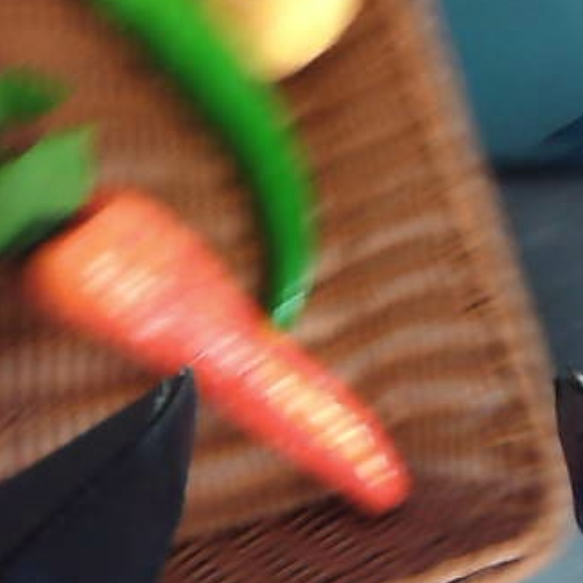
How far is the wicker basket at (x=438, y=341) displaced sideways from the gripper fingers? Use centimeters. Right 2.2 cm.
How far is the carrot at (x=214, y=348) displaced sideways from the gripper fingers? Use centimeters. Left 5.0 cm.
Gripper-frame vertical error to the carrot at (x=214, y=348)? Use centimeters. Down 4.9 cm.
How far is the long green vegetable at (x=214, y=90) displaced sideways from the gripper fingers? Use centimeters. Left 5.6 cm.
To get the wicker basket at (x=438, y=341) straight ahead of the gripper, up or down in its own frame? Down.
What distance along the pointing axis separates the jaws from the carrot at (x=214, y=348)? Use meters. 0.105 m.
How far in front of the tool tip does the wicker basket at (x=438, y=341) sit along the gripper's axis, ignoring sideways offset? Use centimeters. 14.9 cm.
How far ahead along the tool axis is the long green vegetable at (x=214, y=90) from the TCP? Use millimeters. 162 mm.
